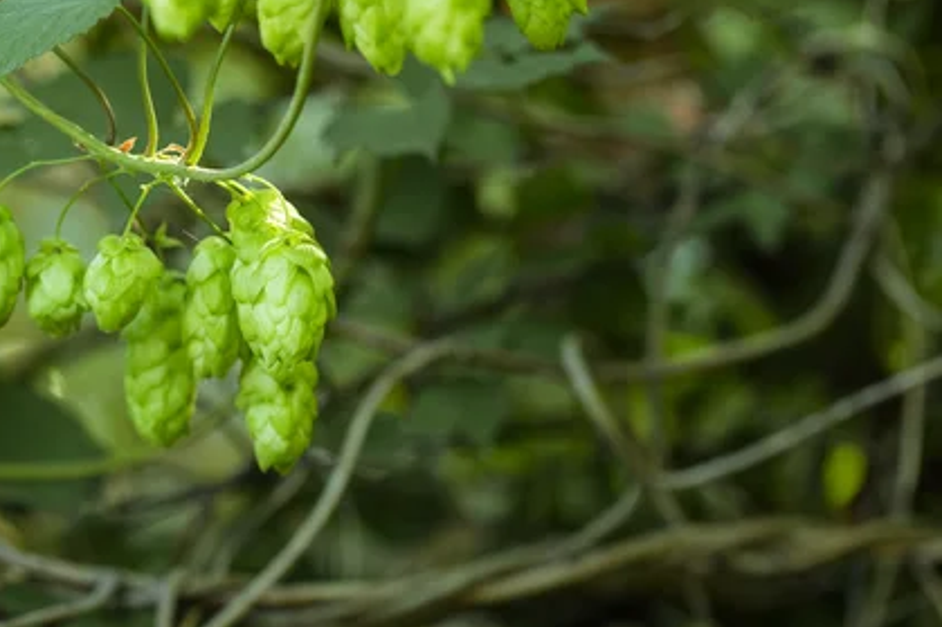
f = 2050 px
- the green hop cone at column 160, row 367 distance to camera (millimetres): 461
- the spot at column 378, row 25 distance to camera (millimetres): 392
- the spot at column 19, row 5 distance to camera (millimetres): 434
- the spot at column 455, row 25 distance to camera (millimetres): 373
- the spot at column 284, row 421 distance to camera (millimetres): 443
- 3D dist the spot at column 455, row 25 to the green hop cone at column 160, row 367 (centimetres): 12
